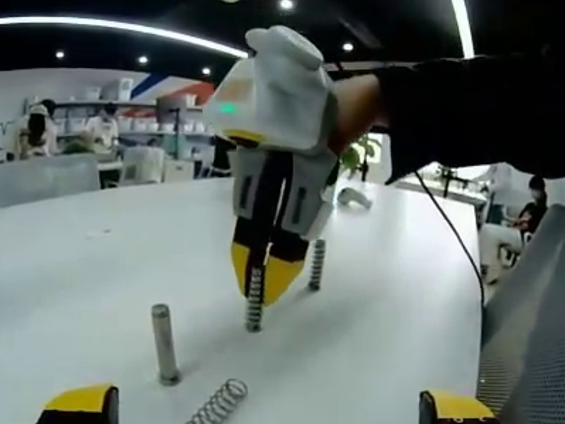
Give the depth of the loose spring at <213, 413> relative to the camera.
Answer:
About 14.6 centimeters
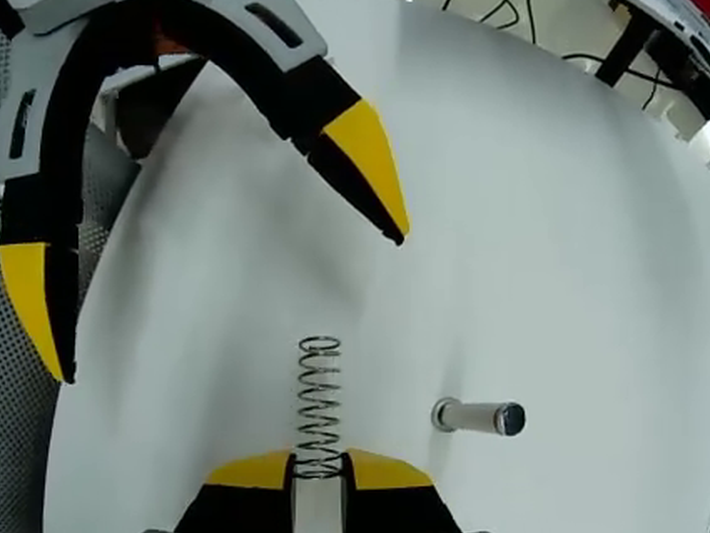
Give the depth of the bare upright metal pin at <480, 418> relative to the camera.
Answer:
About 11.2 centimeters
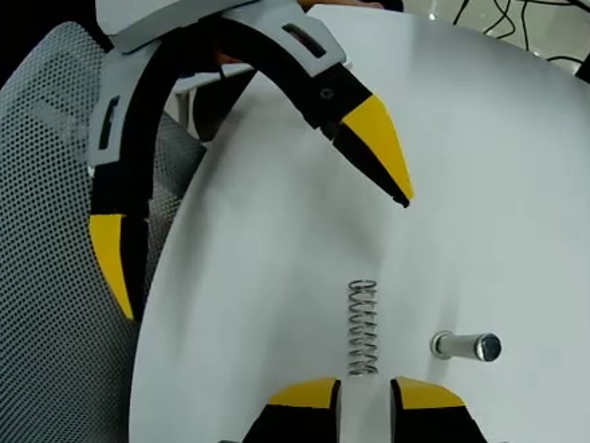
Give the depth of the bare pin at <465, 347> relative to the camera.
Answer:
About 9.1 centimeters
